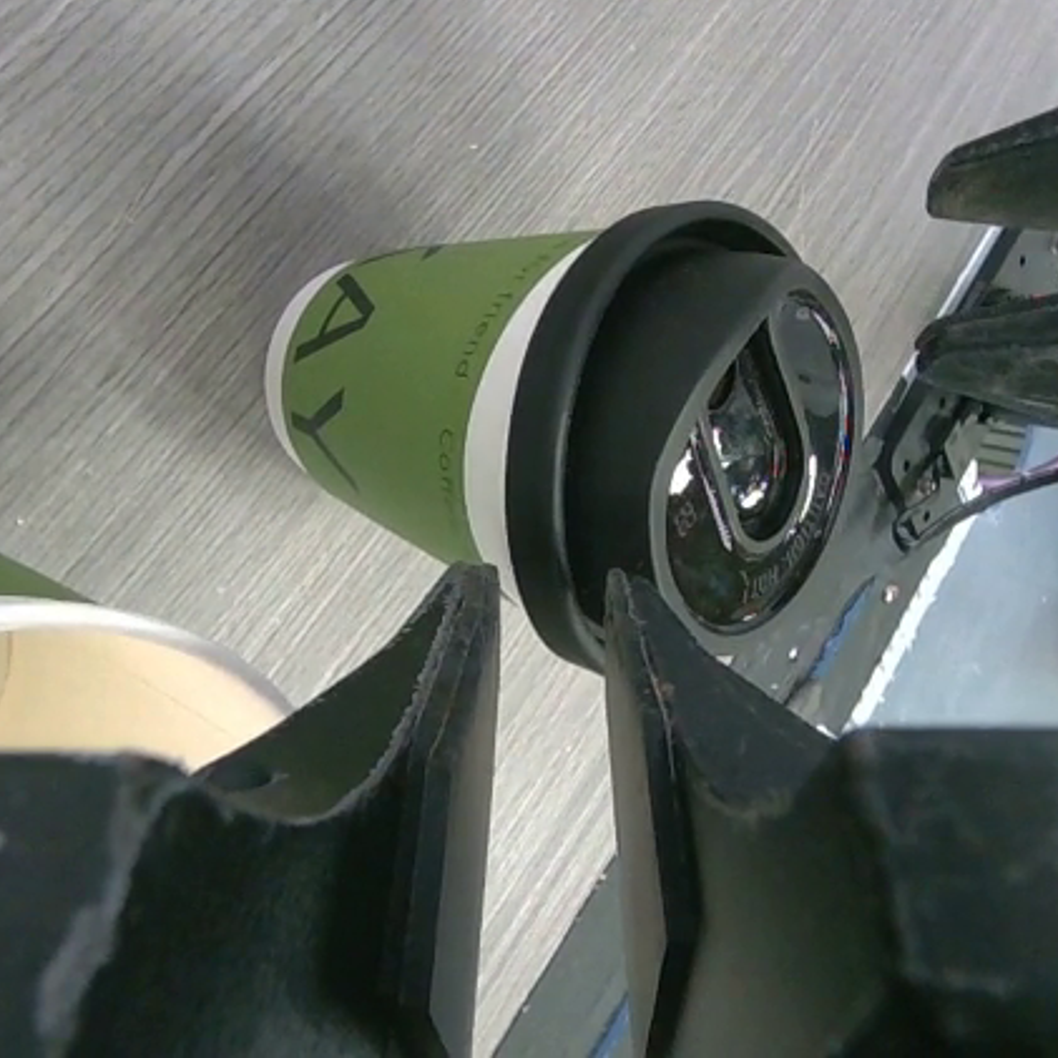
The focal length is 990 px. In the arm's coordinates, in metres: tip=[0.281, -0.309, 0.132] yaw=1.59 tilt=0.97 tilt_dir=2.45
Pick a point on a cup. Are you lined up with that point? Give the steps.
Cup: at (559, 410)
Spot straight below the gripper: (521, 572)
Gap right in the picture: about 0.005 m
Gap up in the picture: about 0.025 m
Picture right, in the arm's axes = (cos(yaw), sin(yaw)) = (cos(1.59), sin(1.59)) = (-0.019, 1.000)
Picture up, in the arm's axes = (-sin(yaw), cos(yaw)) = (-1.000, -0.019)
Move = gap right * picture right + gap up * picture up = 0.005 * (-0.019, 1.000) + 0.025 * (-1.000, -0.019) = (-0.025, 0.005) m
Goal = tip + move = (0.281, -0.309) + (-0.025, 0.005) = (0.256, -0.304) m
Length of the move = sqrt((-0.025)^2 + 0.005^2) = 0.025 m
Lined up (within 0.02 m)? 0.025 >= 0.02, so no
